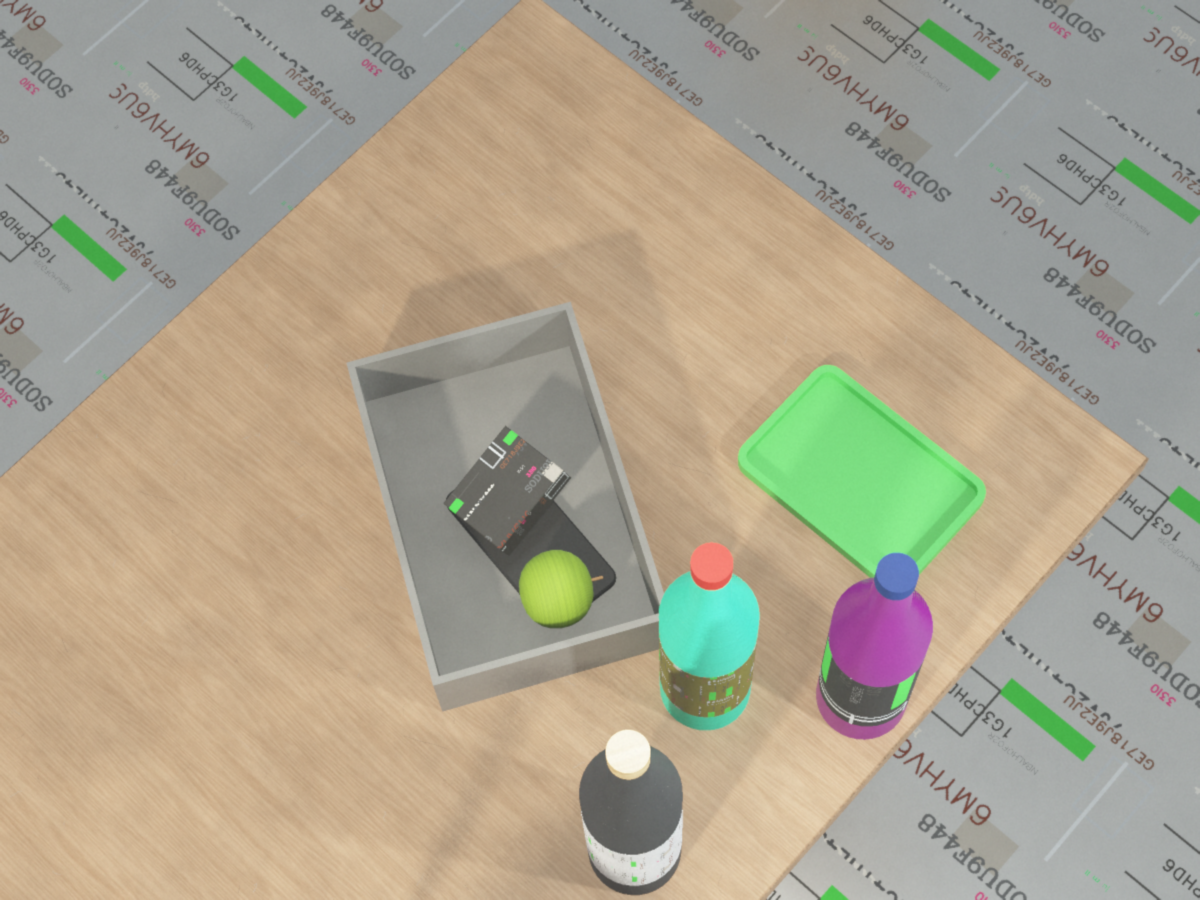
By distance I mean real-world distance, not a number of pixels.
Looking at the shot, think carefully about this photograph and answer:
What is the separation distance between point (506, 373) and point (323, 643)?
292mm

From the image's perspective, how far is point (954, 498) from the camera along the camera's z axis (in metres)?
1.812

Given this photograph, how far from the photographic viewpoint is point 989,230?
115.40 inches

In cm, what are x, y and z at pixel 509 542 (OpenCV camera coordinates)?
(-7.6, 7.8, 177.1)

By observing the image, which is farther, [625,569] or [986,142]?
[986,142]

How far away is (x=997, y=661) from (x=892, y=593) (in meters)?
1.264

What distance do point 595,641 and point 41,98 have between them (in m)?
1.720

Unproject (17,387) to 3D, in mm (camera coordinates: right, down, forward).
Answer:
(-799, -86, 2881)

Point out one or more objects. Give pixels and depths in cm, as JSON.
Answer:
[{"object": "box", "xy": [507, 490], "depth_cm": 177.6}]

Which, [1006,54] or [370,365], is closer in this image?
[370,365]

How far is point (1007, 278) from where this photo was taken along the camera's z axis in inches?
114.20

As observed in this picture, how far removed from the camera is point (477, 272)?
1917 mm

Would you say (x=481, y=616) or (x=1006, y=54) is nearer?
(x=481, y=616)

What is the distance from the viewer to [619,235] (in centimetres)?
192.7

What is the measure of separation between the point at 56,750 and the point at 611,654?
47.0 cm

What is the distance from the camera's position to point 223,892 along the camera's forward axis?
170.1 centimetres

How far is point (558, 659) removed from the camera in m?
1.717

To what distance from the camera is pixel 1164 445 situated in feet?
9.172
